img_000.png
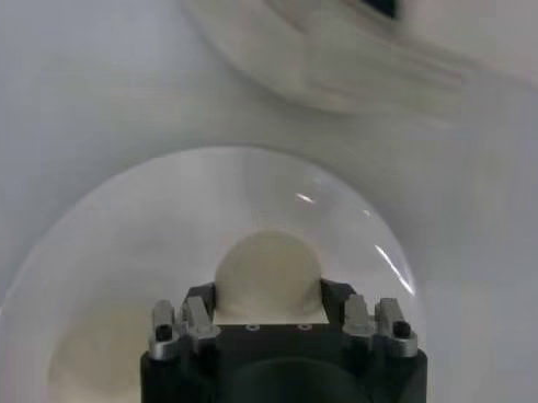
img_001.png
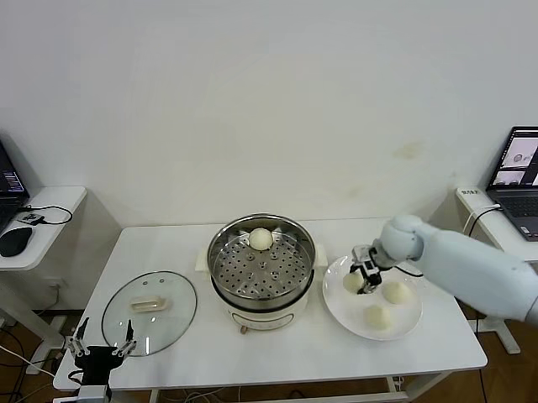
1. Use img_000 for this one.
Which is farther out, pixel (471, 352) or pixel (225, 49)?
Pixel (471, 352).
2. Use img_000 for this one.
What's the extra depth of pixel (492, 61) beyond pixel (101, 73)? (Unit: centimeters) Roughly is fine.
10 cm.
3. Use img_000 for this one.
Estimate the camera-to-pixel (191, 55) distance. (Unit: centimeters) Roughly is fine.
27 cm.
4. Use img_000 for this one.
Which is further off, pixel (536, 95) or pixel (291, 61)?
Pixel (536, 95).
